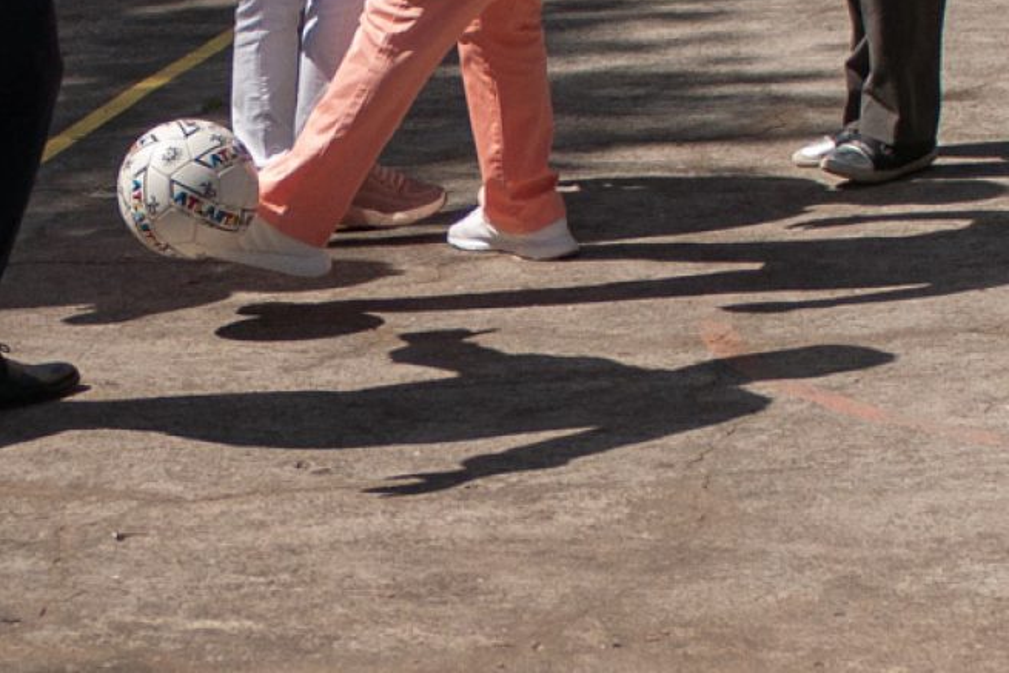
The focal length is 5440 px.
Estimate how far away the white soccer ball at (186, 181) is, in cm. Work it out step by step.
Opposite edges: (116, 189), (257, 189)
Actual size ≈ 26.8 cm
Size in the image = 257 − 116 = 141 px
Depth = focal length × actual size / size in the image = 5440 × 26.8 / 141 = 1034.0 cm
